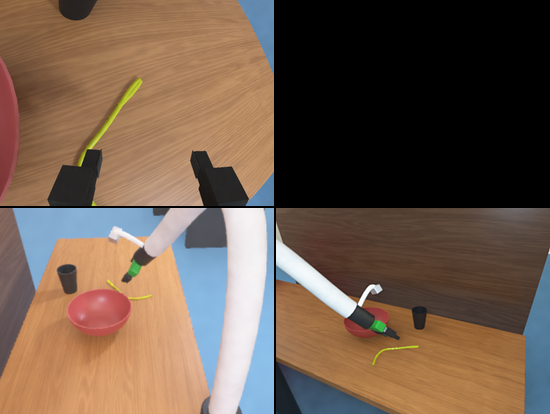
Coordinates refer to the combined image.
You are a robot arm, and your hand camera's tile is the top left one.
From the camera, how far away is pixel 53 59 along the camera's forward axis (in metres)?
0.228

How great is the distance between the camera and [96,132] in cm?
23.2

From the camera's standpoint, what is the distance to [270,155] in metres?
0.358

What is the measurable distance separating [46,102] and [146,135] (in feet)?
0.424

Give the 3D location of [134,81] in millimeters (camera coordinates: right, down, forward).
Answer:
(-3, -28, 261)

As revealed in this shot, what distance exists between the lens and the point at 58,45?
0.235 metres

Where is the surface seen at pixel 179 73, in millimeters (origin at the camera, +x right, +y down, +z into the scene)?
(65, -44, 300)

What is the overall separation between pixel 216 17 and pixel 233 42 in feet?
0.216

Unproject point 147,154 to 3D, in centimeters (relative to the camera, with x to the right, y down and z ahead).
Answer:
(1.4, 6.5, 25.1)

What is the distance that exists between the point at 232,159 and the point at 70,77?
0.285m

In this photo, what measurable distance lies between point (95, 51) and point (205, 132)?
0.659 feet

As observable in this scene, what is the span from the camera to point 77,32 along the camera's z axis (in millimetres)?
249

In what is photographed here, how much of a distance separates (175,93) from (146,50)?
0.252 ft

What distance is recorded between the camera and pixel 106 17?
272 mm

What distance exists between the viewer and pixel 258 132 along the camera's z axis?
13.90 inches

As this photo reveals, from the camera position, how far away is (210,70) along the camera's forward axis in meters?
0.331

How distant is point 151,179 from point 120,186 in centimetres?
4.3

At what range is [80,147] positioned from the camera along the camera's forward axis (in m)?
0.220
